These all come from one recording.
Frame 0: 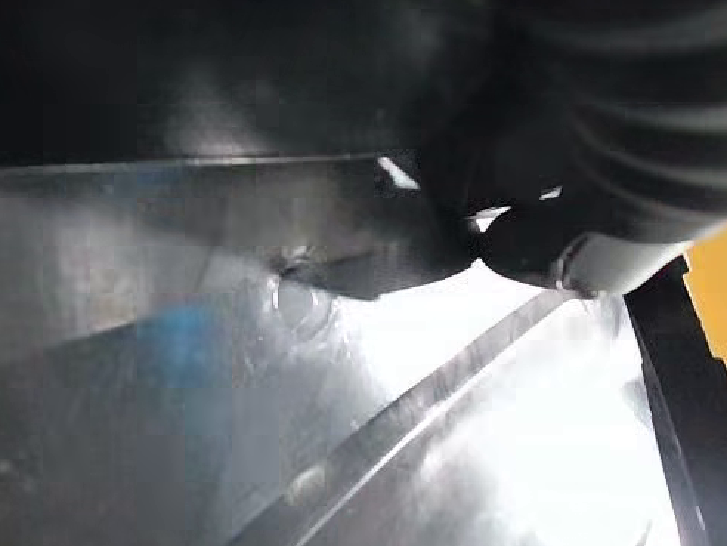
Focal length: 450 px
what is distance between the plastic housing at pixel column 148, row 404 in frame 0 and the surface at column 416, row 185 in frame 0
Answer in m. 0.068
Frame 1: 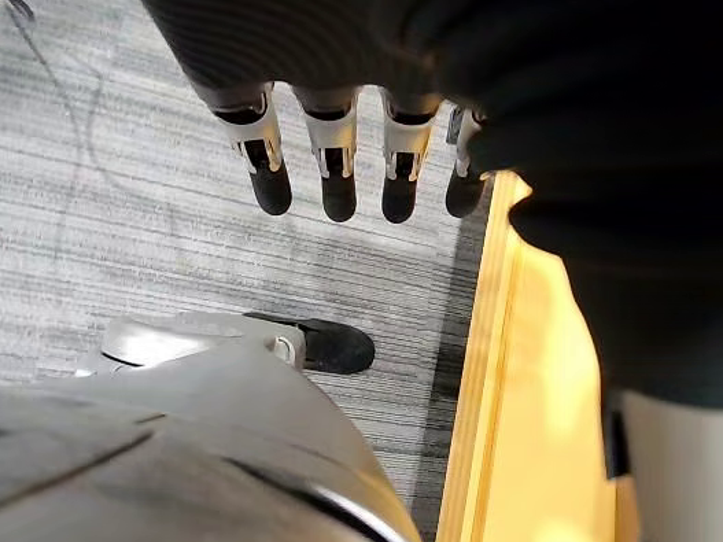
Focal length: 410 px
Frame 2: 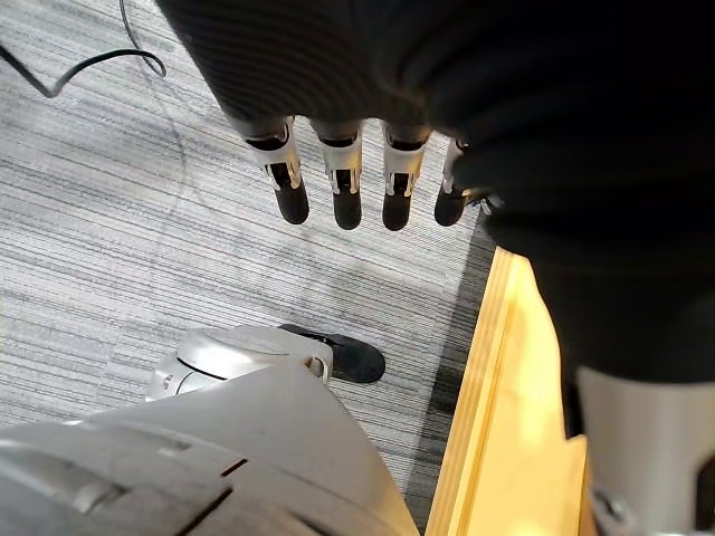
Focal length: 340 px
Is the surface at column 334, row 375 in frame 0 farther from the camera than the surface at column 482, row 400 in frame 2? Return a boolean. false
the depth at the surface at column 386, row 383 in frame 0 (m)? 0.092
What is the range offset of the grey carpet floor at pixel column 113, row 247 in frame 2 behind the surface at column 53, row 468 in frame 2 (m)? 0.450
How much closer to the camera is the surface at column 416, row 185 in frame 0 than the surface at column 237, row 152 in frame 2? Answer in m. 0.460
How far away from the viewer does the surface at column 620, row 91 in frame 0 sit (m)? 0.054
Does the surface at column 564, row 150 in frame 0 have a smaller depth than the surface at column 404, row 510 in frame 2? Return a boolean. true
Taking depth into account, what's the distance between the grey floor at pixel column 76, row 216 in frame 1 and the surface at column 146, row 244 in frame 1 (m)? 0.088
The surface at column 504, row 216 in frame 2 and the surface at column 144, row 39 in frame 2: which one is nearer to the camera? surface at column 504, row 216 in frame 2
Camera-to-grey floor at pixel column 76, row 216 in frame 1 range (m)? 0.518
